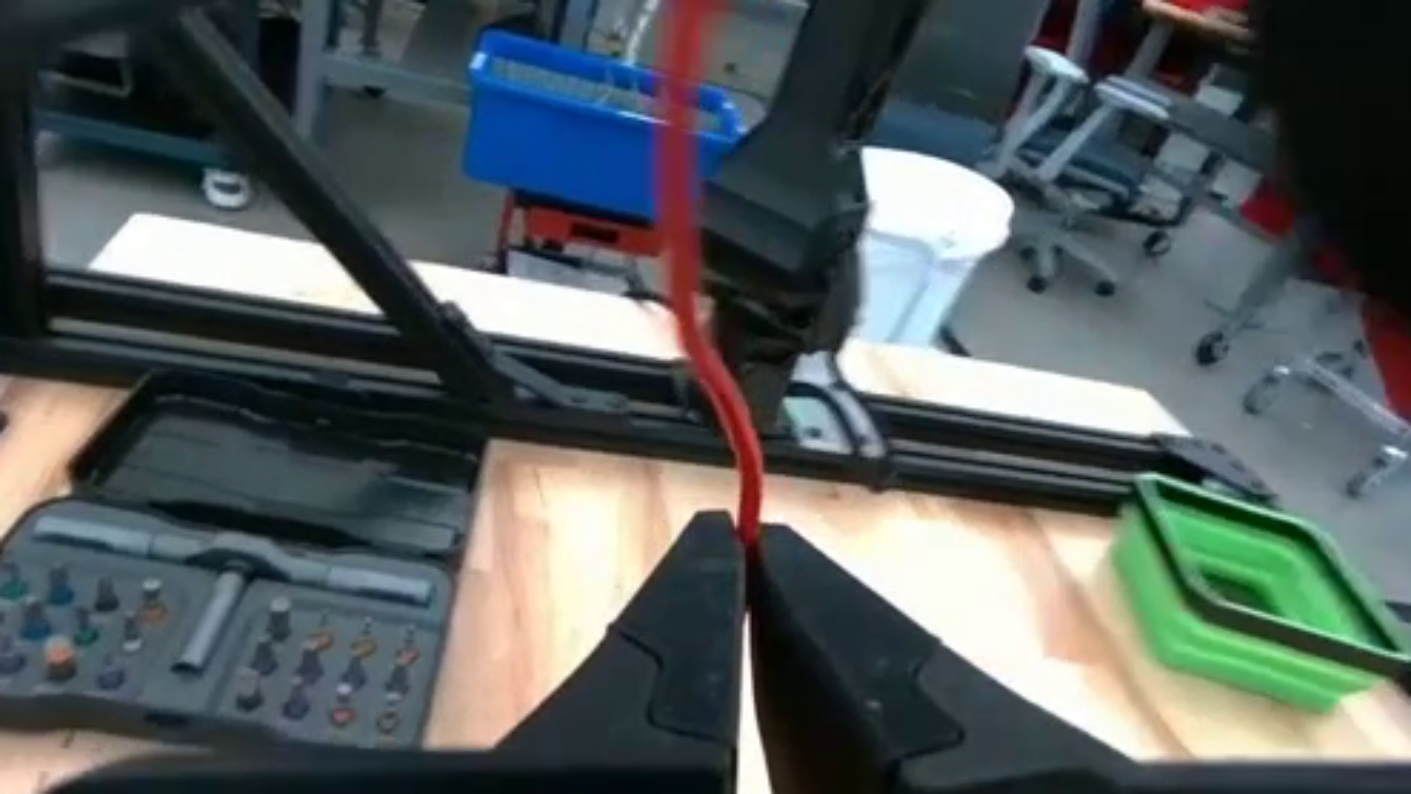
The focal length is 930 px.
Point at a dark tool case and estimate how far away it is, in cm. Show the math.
Location: (207, 606)
Endpoints: (2, 543), (452, 579)
Apparent span = √((452 − 2)² + (579 − 543)²) = 451 px
True span ≈ 15.6 cm
Distance from the camera = focal length × true span ÷ apparent span = 930 × 15.6 ÷ 451 = 32.2 cm
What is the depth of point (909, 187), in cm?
166.3
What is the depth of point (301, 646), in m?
0.317
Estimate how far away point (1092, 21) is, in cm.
319.7
